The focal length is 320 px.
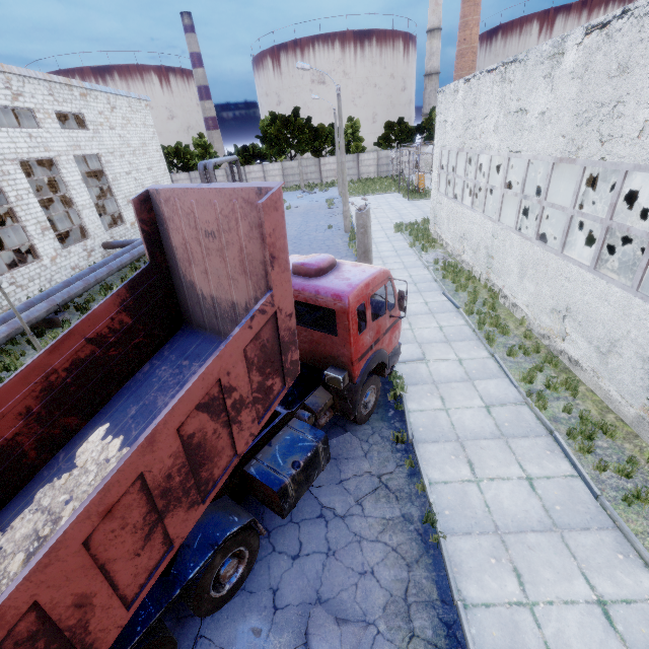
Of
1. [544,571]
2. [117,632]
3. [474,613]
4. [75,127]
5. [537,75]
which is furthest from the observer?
[75,127]

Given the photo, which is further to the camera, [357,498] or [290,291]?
[357,498]

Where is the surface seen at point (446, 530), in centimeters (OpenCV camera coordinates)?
(219, 370, 582)

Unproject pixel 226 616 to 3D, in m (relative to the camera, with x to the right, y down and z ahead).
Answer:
(-1.52, 4.53, 5.04)

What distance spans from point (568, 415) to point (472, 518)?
387cm

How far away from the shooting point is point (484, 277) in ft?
46.4

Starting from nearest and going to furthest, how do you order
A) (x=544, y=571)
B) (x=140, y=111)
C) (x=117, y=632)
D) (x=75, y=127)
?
(x=117, y=632) → (x=544, y=571) → (x=75, y=127) → (x=140, y=111)

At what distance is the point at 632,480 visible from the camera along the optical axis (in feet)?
20.6

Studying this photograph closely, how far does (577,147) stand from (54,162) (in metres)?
27.0

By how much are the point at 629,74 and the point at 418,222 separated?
17.9 metres

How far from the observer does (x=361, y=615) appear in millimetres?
4918

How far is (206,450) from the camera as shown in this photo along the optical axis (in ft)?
12.6

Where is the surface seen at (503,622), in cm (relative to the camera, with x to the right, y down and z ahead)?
(259, 430, 469)

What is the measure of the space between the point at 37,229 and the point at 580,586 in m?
26.4

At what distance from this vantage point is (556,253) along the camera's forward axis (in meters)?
9.38

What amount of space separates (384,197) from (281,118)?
22.7 meters

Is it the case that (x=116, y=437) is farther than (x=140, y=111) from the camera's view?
No

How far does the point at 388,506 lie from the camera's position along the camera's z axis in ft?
20.7

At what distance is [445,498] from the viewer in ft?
20.7

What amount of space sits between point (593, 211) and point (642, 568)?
16746 millimetres

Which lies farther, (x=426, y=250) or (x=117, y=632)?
(x=426, y=250)

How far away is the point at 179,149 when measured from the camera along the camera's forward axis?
51.6 metres

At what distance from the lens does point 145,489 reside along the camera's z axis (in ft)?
10.8
